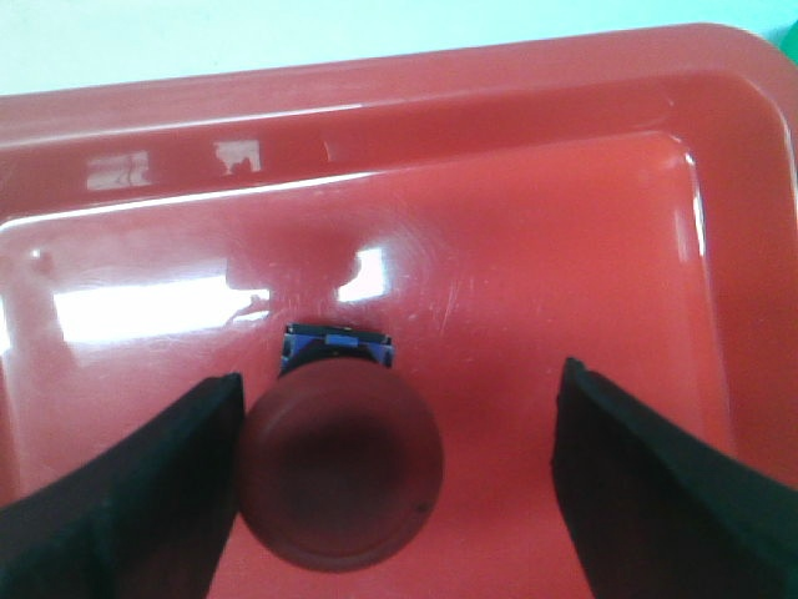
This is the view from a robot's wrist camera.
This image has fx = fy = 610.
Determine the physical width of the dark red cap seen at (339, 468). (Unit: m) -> Approximately 0.037 metres
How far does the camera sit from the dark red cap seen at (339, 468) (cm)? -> Approximately 10.9 centimetres
